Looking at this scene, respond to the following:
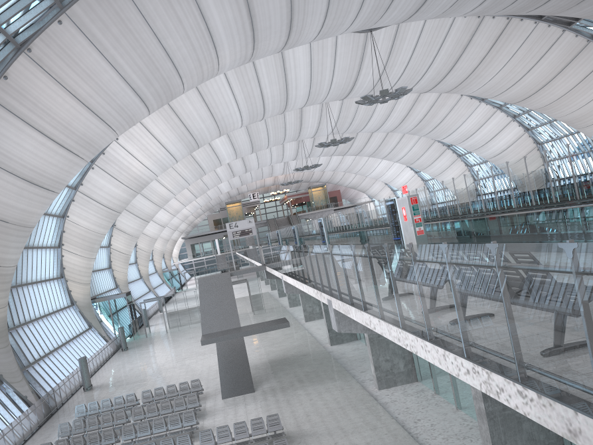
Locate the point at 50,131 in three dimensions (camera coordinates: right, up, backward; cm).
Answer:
(-1070, 396, -2533)

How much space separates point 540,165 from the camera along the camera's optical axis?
589 inches

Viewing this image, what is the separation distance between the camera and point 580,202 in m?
13.2

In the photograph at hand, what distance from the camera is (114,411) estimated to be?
24.8 m

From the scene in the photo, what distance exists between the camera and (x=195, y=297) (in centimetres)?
5057

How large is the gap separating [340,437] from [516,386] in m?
14.5

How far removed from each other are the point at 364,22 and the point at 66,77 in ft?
53.5

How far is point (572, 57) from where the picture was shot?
151 ft

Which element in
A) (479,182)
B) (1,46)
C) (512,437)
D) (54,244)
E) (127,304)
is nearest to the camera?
(512,437)

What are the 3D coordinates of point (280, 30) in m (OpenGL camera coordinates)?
(-0.79, 9.46, -29.15)

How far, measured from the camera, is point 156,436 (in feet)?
66.4

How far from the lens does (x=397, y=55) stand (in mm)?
44735

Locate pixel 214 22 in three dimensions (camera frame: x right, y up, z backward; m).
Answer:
(-3.64, 8.85, -26.01)

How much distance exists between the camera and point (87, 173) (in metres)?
40.9

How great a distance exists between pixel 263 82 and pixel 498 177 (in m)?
28.6

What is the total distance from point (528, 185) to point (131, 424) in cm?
1521

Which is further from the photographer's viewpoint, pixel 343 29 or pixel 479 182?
pixel 343 29

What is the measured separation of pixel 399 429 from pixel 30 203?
1960cm

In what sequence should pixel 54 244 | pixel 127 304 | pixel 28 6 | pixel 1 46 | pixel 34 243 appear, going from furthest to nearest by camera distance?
pixel 127 304
pixel 54 244
pixel 34 243
pixel 1 46
pixel 28 6

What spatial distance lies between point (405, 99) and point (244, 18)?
38.8m

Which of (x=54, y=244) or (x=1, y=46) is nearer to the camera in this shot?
(x=1, y=46)

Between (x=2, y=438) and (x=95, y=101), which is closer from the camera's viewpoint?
(x=2, y=438)

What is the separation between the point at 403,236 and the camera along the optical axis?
18.4 m
